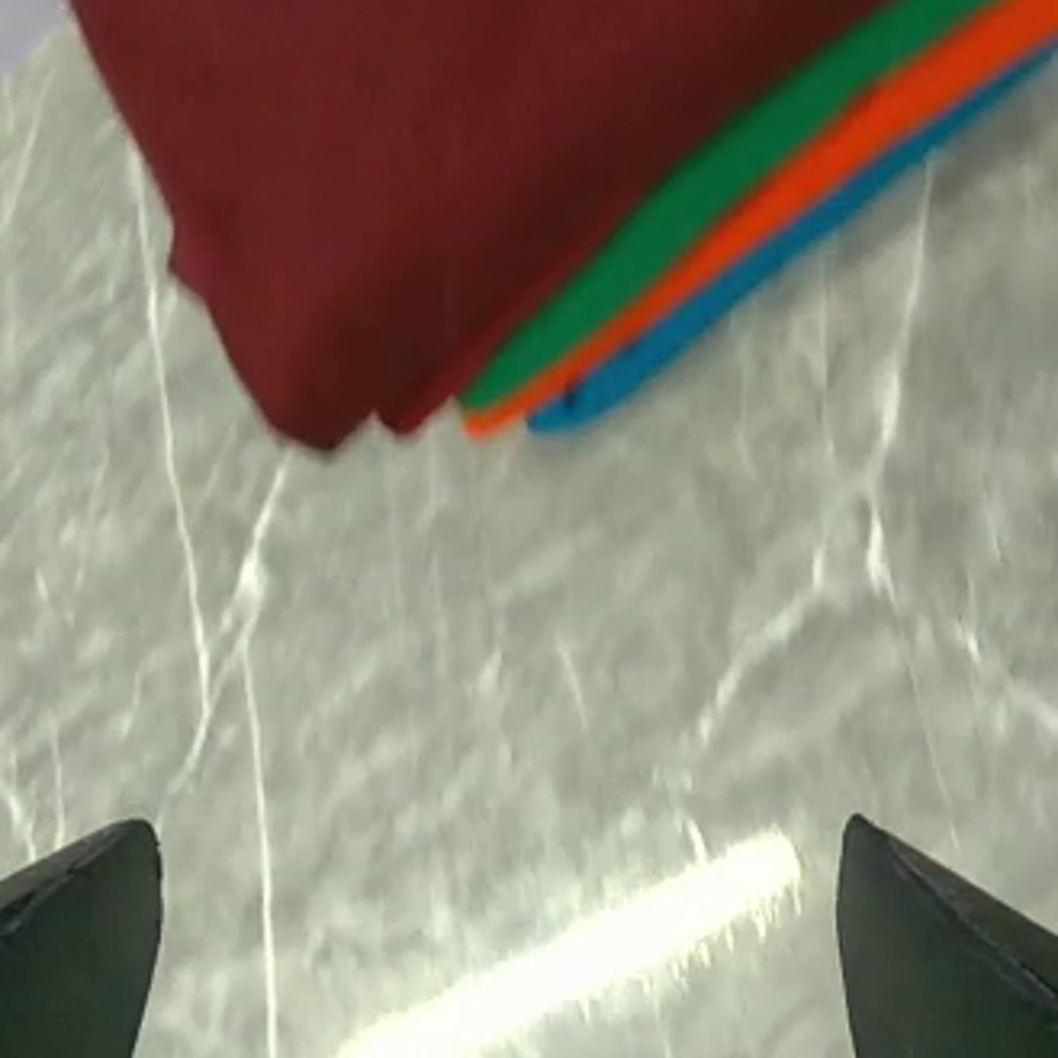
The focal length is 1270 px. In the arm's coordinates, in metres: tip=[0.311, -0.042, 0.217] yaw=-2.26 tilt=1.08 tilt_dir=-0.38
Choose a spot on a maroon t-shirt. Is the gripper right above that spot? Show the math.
Maroon t-shirt: at (451, 127)
Going straight down, the gripper lands at: (915, 854)
Offset right in the picture: about -0.073 m
Offset up in the picture: about 0.166 m
Picture right, in the arm's axes = (cos(yaw), sin(yaw)) = (cos(-2.26), sin(-2.26)) = (-0.636, -0.772)
Picture up, in the arm's axes = (-sin(yaw), cos(yaw)) = (0.772, -0.636)
Move = offset right * picture right + offset up * picture up = -0.073 * (-0.636, -0.772) + 0.166 * (0.772, -0.636) = (0.175, -0.049) m
New position = tip + move = (0.311, -0.042) + (0.175, -0.049) = (0.486, -0.091) m
Distance to move = sqrt(0.175^2 + (-0.049)^2) = 0.182 m
Lined up (within 0.02 m)? 0.182 >= 0.02, so no
